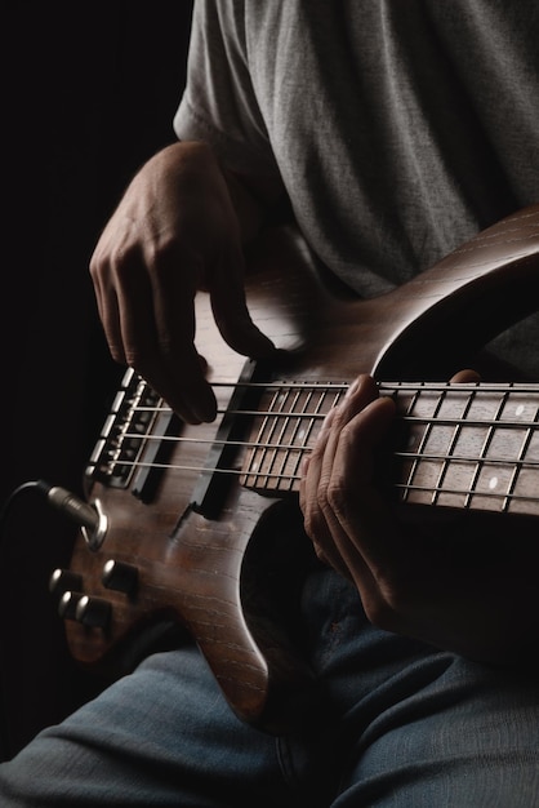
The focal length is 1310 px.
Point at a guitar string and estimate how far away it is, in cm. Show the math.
Position in the image: (319, 414)
Edges: (90, 465), (535, 422)
Size in pixels = sqrt((535 - 90)^2 + (465 - 422)^2) = 447 px
True size: about 25.3 cm
Depth = focal length * true size / size in pixels = 1310 * 25.3 / 447 = 74.1 cm
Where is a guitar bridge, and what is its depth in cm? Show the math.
Position in the image: (132, 439)
Edges: (119, 487), (146, 382)
Size in pixels = sqrt((146 - 119)^2 + (487 - 382)^2) = 108 px
True size: about 8.1 cm
Depth = focal length * true size / size in pixels = 1310 * 8.1 / 108 = 98.2 cm
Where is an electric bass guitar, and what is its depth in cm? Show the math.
Position in the image: (250, 457)
Edges: (72, 647), (537, 252)
Size in pixels = sqrt((537 - 72)^2 + (647 - 252)^2) = 610 px
True size: about 39.6 cm
Depth = focal length * true size / size in pixels = 1310 * 39.6 / 610 = 85.0 cm
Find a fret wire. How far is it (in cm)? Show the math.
Position in the image: (485, 449)
Edges: (464, 506), (506, 391)
Size in pixels = sqrt((506 - 464)^2 + (506 - 391)^2) = 122 px
True size: about 6.3 cm
Depth = focal length * true size / size in pixels = 1310 * 6.3 / 122 = 67.6 cm
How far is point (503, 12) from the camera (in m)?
0.788
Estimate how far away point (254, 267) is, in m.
0.974
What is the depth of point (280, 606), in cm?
86.9
